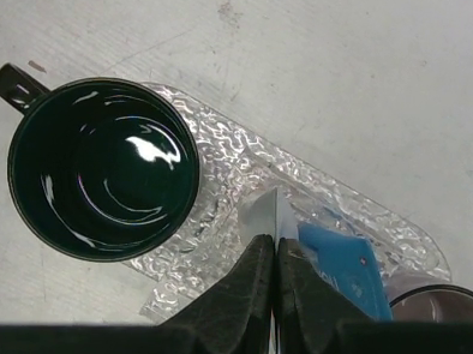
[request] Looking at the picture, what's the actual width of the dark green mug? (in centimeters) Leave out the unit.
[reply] 8.8
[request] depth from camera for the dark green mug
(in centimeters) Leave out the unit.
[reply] 29.9
